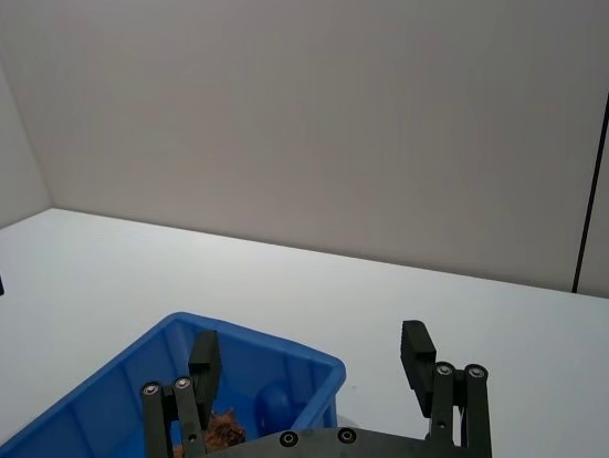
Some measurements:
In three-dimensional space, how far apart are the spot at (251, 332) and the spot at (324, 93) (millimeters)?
310

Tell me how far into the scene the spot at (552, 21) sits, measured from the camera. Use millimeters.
395

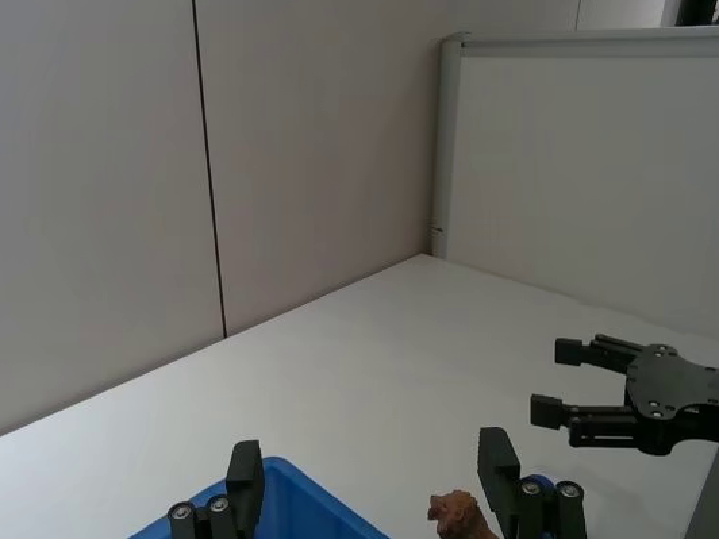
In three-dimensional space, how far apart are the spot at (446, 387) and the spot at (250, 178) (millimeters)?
331

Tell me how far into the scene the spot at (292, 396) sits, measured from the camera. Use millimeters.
554

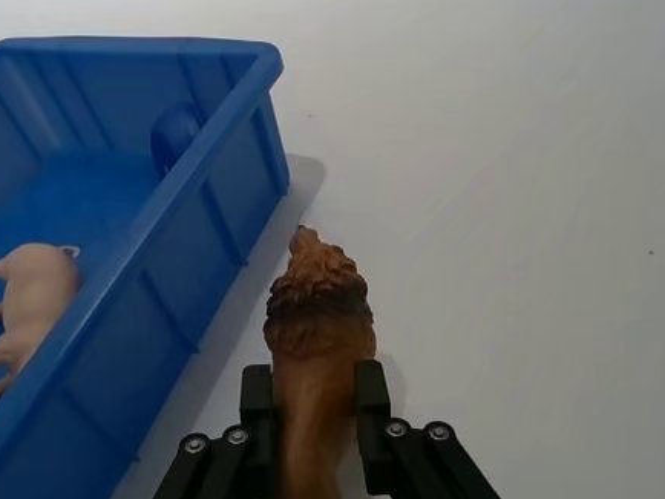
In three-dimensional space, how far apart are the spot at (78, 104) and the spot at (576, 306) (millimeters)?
268

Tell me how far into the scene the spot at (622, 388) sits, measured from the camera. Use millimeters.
211

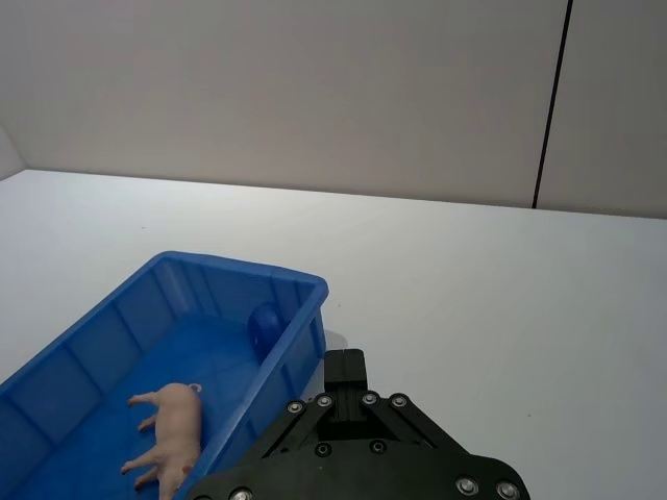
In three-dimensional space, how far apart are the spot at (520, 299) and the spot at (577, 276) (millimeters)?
67

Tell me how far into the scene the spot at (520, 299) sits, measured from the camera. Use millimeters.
381

